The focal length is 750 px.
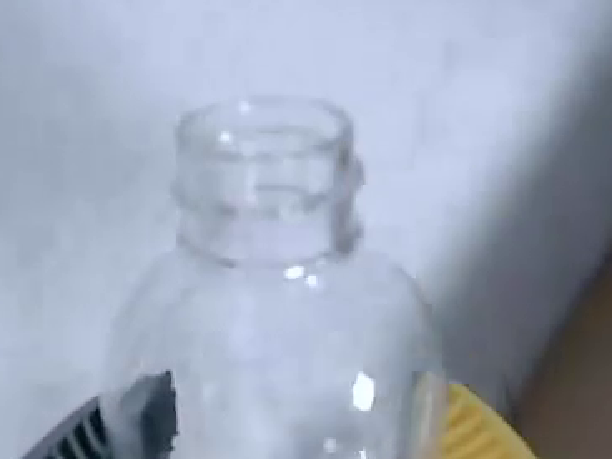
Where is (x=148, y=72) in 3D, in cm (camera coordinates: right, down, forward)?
(-4.0, -4.0, 19.3)

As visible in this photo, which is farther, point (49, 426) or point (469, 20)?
point (469, 20)

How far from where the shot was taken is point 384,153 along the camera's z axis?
8.17 inches

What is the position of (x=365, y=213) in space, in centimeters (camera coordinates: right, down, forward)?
(1.6, -0.4, 20.3)

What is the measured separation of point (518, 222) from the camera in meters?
0.215

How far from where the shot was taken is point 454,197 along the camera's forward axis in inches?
8.30

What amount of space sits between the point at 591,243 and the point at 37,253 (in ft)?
0.498

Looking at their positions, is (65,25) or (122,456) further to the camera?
(65,25)

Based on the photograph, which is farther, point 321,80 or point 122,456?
point 321,80

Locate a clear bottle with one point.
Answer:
[273, 380]

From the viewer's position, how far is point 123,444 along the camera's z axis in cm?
10.6

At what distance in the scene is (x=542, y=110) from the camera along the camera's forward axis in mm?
222

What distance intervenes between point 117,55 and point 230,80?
0.029 metres

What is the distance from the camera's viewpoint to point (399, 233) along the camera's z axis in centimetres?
20.5

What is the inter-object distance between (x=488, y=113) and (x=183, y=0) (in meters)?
0.089

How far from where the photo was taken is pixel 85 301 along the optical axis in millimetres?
181

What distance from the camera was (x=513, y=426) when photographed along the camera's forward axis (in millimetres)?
201
